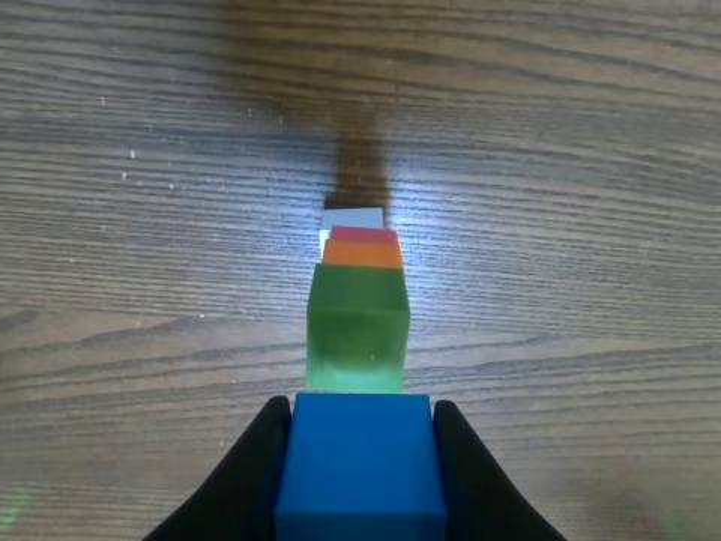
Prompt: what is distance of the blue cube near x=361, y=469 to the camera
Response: ~8.0 cm

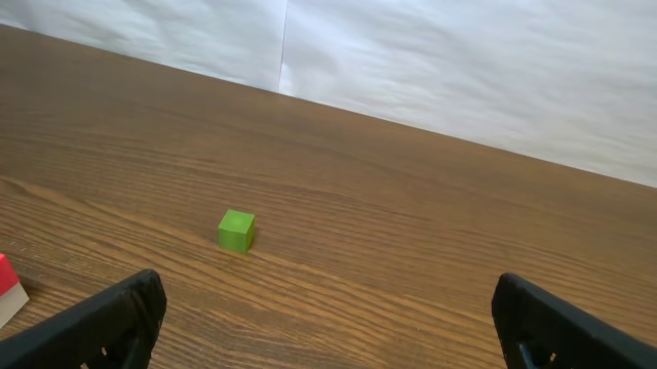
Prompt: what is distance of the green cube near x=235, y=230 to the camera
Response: ~30.5 cm

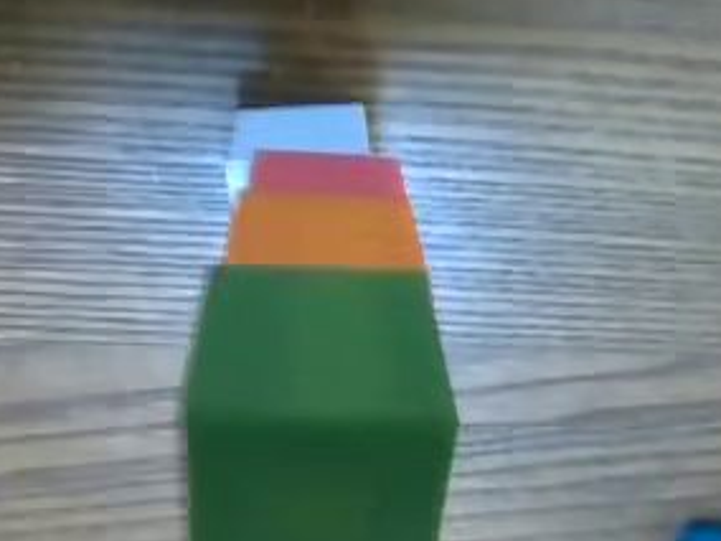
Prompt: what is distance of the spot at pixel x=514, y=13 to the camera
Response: ~16.1 cm

